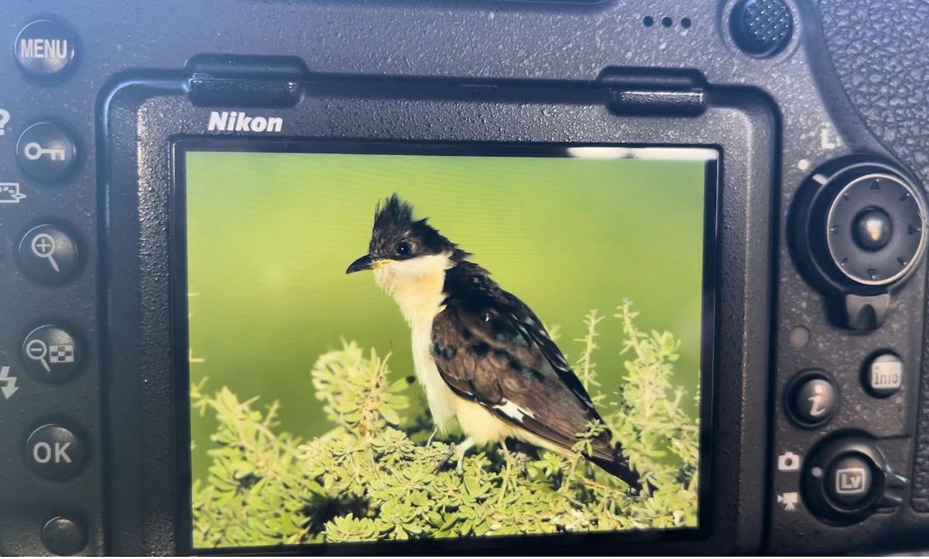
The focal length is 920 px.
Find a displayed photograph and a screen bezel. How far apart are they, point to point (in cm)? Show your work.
Displayed photograph: pixel (443, 341), depth ~ 11.7 cm
Screen bezel: pixel (455, 149), depth ~ 11.5 cm
Gap in the image plane ~ 2.4 cm
Depth gap = 11.7 - 11.5 = 0.2 cm
Total distance = sqrt(gap in the image plane**2 + depth gap**2) = sqrt(2.4**2 + 0.2**2) = 2.4 cm
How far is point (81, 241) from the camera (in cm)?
11.1
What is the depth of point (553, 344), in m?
0.118
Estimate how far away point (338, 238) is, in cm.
11.4
